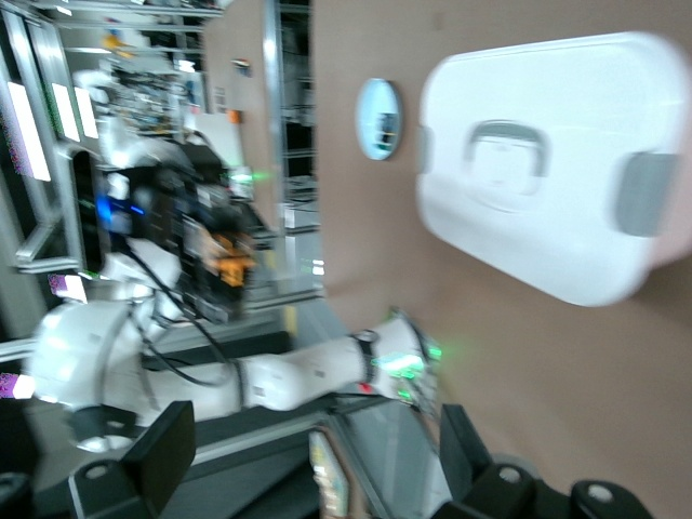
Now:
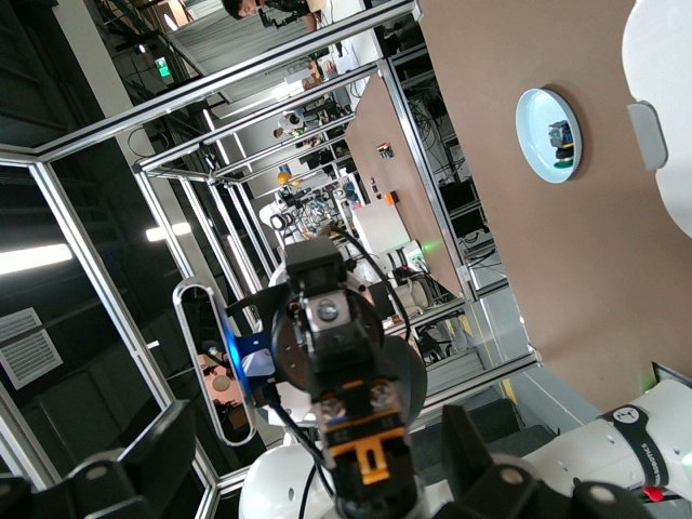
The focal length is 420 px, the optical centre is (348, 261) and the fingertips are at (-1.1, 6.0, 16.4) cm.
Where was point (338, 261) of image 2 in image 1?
[218, 166]
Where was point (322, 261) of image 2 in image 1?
[212, 163]
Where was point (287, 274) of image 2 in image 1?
[171, 162]
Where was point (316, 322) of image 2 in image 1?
[210, 201]
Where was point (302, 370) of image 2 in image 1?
[169, 232]
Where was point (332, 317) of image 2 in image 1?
[220, 201]
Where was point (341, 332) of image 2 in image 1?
[226, 210]
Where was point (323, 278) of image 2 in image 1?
[211, 175]
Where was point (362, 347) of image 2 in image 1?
[238, 219]
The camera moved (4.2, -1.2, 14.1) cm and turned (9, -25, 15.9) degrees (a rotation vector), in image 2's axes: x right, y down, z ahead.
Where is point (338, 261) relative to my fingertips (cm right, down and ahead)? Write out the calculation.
Same point in image 1: (218, 166)
Lens distortion: small
Without the rotation = (218, 166) rotated by (-9, 25, -15.9) degrees = (394, 248)
Disparity in x = 394 - 338 = 56 px
Pixels from centre = 394 - 348 = 46 px
Depth = (focal length * move right - pixels from centre * move ahead) / disparity = (420 * 4.2 - 46 * 14.1) / 56 = (1764 - 648.6) / 56 = 1115.4 / 56 = 19.9 cm
Right of the camera = (x - centre x) * depth / focal length = (338 - 348) * 19.9 / 420 = -0.5 cm
Down from the camera = (y - centre y) * depth / focal length = (261 - 261) * 19.9 / 420 = 0.0 cm
From the fingertips = (right, down, depth) - fingertips = (-0.5, 0.0, 19.9) - (-1.1, 6.0, 16.4) = (0.6, -6.0, 3.5) cm
Would closing now pinch that exact spot? no
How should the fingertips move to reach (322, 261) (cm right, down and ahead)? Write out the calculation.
Same point in image 1: (212, 163)
Lens distortion: small
Without the rotation = (212, 163) rotated by (-9, 25, -15.9) degrees = (388, 247)
Disparity in x = 388 - 322 = 66 px
Pixels from centre = 388 - 348 = 40 px
Depth = (focal length * move right - pixels from centre * move ahead) / disparity = (420 * 4.2 - 40 * 14.1) / 66 = (1764 - 564) / 66 = 1200 / 66 = 18.2 cm
Right of the camera = (x - centre x) * depth / focal length = (322 - 348) * 18.2 / 420 = -1.1 cm
Down from the camera = (y - centre y) * depth / focal length = (261 - 261) * 18.2 / 420 = 0.0 cm
From the fingertips = (right, down, depth) - fingertips = (-1.1, 0.0, 18.2) - (-1.1, 6.0, 16.4) = (0.0, -6.0, 1.8) cm
Would closing now pinch that exact spot? no
